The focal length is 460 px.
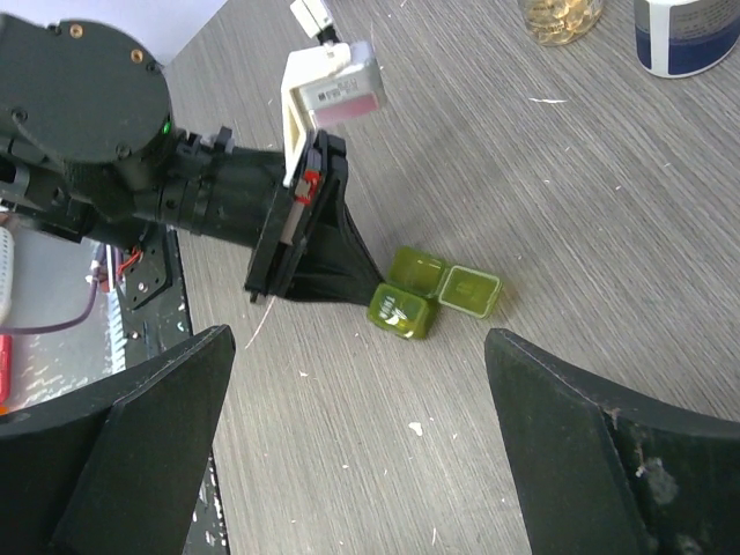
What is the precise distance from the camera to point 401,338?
0.324 m

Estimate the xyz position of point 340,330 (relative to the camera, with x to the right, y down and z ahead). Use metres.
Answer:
(-0.018, 0.037, 0.357)

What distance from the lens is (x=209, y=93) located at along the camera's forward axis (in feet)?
1.817

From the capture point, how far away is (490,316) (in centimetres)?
29.5

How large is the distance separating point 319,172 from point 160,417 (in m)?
0.167

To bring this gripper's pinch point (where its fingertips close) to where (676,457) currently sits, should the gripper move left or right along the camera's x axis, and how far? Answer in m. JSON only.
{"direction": "right", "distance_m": 0.042}

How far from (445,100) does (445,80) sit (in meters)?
0.019

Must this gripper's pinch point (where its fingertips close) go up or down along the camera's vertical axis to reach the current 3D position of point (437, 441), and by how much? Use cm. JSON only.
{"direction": "down", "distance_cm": 8.4}

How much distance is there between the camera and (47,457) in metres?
0.065

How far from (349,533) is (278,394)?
11.9 cm

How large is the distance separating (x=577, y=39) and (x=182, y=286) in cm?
41.8

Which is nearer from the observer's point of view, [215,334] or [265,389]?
[215,334]

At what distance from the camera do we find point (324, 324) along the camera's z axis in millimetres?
366

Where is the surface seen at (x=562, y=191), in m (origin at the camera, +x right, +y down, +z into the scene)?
(0.127, -0.059, 0.290)

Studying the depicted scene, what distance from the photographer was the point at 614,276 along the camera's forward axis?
261 mm

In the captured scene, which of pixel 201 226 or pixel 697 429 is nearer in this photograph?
pixel 697 429

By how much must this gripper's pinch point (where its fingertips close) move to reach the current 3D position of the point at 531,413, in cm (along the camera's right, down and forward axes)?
(4.2, 1.3, -4.2)

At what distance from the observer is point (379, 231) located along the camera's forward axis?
36.0 centimetres

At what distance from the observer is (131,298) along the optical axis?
51.5cm

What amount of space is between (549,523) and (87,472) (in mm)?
92

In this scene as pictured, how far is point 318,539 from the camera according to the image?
32.0 centimetres

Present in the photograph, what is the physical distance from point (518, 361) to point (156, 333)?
0.449 meters

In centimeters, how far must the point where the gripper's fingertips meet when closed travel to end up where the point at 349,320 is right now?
20.5

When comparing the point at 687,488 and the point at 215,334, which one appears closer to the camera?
the point at 687,488

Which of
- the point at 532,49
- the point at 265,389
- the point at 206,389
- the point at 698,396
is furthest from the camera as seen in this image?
the point at 265,389

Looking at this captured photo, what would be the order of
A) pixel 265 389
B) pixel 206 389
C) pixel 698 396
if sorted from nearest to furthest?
pixel 206 389 < pixel 698 396 < pixel 265 389

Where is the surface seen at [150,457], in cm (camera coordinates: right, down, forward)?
(-4.5, 3.7, 9.5)
